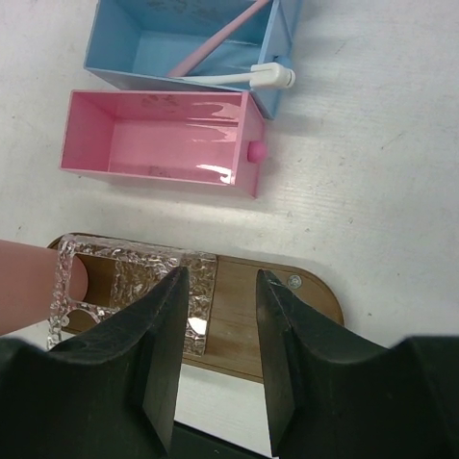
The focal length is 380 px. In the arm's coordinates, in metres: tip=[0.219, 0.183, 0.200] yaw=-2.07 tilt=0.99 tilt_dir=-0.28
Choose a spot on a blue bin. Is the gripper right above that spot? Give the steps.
Blue bin: at (140, 38)
Going straight down, the gripper lands at: (288, 270)
Gap right in the image ≈ -0.154 m
Gap up in the image ≈ 0.242 m
Image right, in the arm's axes = (cos(yaw), sin(yaw)) = (cos(-2.07), sin(-2.07)) = (-0.479, -0.878)
Image up, in the arm's axes = (-sin(yaw), cos(yaw)) = (0.878, -0.479)
Move = gap right × image right + gap up × image up = -0.154 × (-0.479, -0.878) + 0.242 × (0.878, -0.479) = (0.286, 0.019) m
New position = tip + move = (0.219, 0.183) + (0.286, 0.019) = (0.505, 0.202) m
Distance to move = √(0.286² + 0.019²) = 0.287 m
Lined up (within 0.02 m)? 0.287 ≥ 0.02, so no
